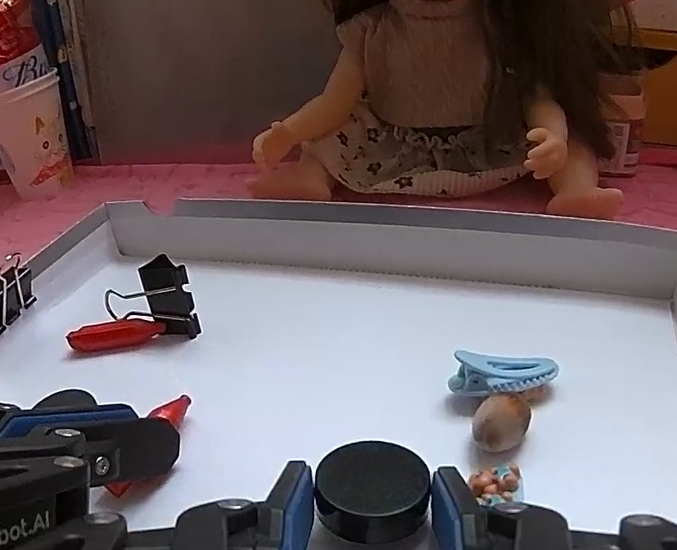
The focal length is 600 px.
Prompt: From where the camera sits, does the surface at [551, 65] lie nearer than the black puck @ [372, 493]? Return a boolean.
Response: false

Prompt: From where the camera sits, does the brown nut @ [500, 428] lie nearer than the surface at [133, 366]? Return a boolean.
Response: true

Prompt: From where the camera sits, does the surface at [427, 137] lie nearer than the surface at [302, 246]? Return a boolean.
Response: false

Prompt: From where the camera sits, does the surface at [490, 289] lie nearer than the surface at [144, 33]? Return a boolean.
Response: true

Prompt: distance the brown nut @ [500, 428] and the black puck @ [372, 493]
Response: 56 millimetres

